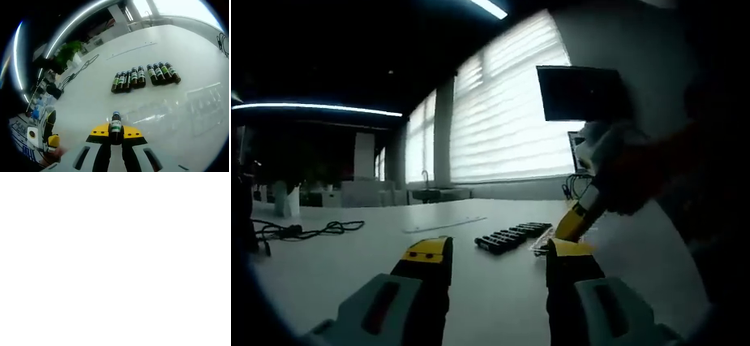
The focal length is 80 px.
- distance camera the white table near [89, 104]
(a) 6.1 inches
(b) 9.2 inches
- b
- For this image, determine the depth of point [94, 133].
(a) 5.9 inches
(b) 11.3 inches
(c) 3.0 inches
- c
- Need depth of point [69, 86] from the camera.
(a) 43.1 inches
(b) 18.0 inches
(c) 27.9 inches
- b
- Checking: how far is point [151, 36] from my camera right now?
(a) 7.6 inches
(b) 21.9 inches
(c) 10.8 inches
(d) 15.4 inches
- d
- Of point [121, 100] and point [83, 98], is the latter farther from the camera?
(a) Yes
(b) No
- a
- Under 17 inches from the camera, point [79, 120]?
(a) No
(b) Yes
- b
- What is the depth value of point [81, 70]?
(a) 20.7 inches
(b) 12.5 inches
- a
